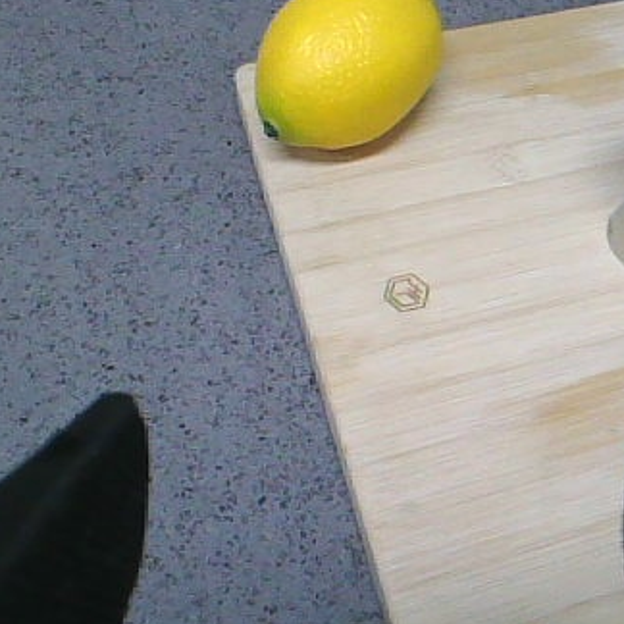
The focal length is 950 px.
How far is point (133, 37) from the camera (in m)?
0.46
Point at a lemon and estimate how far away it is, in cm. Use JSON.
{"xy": [349, 54], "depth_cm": 36.0}
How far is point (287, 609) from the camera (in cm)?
30.2
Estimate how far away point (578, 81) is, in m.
0.44
